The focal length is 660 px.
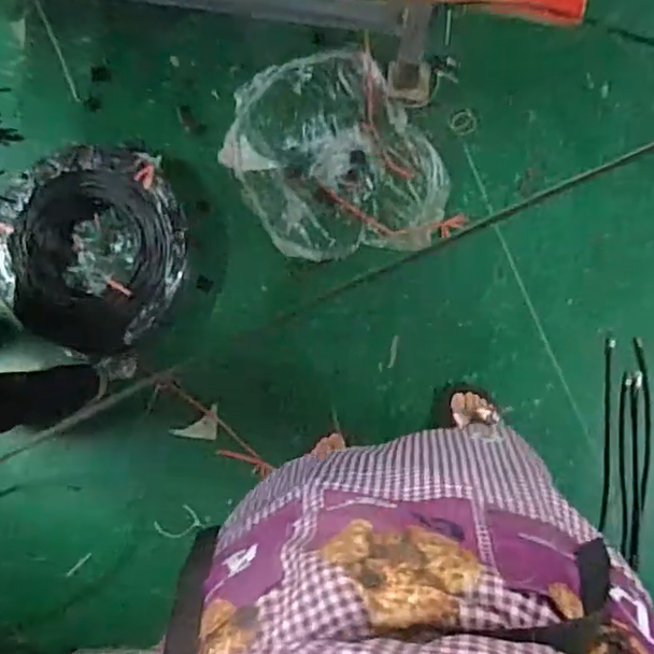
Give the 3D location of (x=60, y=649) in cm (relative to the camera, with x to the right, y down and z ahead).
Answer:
(-55.1, 66.7, 132.3)

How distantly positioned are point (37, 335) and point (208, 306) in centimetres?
34.7

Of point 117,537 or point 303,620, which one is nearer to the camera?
point 303,620

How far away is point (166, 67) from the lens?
1363 mm

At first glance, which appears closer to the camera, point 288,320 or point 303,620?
point 303,620

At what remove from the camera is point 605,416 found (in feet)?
4.27

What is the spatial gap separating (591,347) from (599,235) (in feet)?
0.73

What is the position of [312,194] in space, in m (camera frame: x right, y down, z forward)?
(-0.030, -0.264, 1.341)

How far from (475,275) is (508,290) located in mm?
70

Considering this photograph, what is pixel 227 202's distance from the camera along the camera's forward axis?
1357 mm

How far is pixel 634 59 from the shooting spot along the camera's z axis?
1300 millimetres

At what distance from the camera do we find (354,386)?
4.373 feet

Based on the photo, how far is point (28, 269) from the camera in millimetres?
1293

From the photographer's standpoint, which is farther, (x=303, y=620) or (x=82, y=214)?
(x=82, y=214)

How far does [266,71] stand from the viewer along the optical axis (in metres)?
1.38

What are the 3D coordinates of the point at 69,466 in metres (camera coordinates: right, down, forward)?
(-0.523, 0.284, 1.320)

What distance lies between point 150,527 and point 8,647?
1.279ft

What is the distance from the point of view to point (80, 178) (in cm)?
129.3

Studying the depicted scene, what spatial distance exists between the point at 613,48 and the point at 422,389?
74.6 centimetres

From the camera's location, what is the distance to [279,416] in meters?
1.35

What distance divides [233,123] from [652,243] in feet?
2.84
